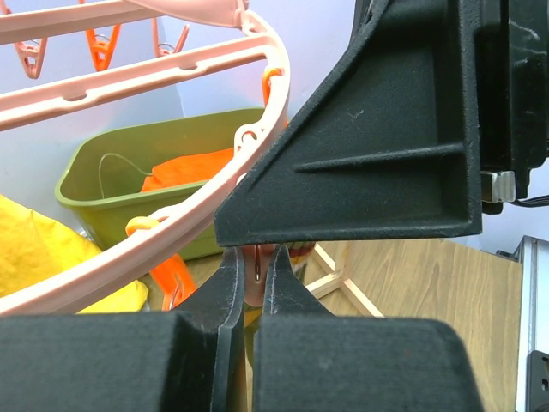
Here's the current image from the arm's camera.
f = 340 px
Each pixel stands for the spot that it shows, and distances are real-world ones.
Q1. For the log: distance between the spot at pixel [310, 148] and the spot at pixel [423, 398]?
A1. 84 millimeters or so.

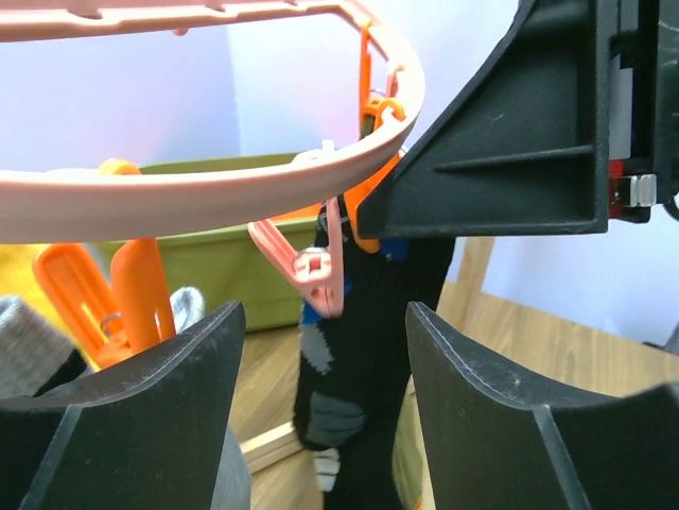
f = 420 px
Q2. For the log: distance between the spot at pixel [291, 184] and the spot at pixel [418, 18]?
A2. 544 millimeters or so.

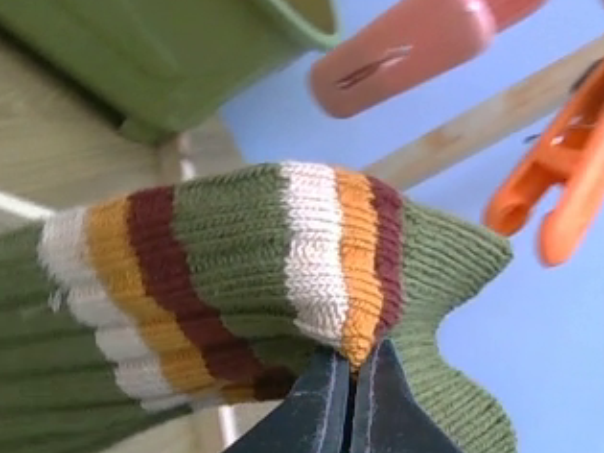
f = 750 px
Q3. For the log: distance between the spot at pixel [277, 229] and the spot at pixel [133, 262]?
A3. 27 millimeters or so.

